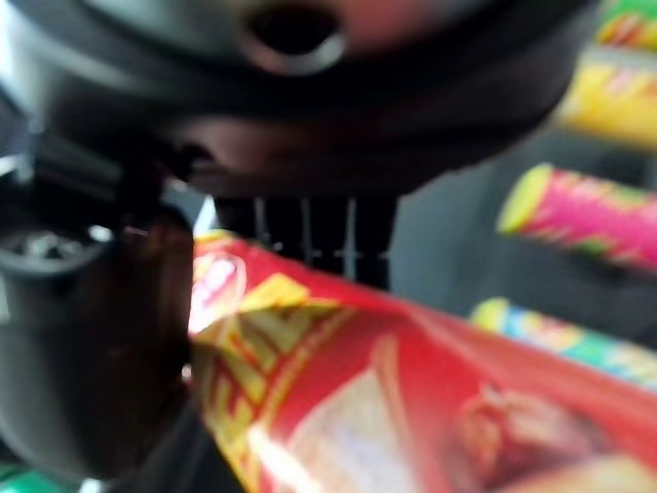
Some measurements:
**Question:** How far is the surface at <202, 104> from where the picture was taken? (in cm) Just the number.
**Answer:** 4.6

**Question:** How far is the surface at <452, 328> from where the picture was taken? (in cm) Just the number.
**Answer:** 6.8

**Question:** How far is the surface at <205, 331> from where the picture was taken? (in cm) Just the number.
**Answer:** 8.0

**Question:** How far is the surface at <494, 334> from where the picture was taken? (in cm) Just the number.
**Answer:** 7.0

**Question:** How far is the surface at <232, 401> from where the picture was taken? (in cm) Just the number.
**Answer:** 6.7

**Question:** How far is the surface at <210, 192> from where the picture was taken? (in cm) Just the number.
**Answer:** 7.9

